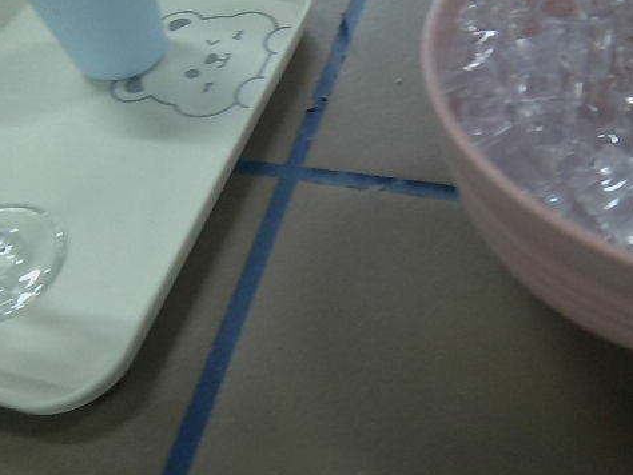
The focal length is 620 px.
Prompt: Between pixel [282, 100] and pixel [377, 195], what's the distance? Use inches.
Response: 3.6

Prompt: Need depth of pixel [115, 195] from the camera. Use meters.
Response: 0.321

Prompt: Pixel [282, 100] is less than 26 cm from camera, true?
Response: no

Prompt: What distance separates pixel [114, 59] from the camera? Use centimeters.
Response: 36.9

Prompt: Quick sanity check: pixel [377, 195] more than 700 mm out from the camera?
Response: no

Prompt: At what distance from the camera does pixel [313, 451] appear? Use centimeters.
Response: 22.6

